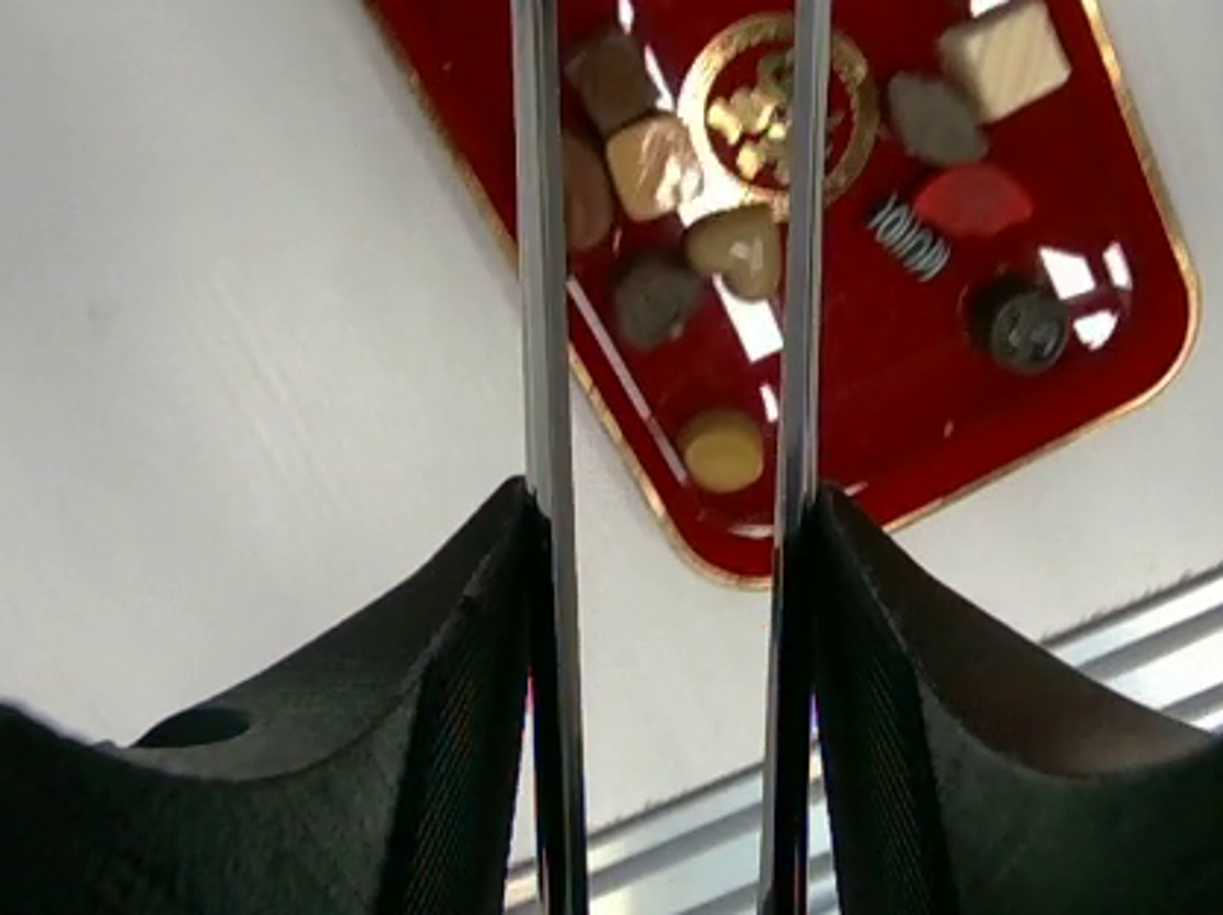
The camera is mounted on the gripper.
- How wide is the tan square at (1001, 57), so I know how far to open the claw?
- Maybe 28 millimetres.
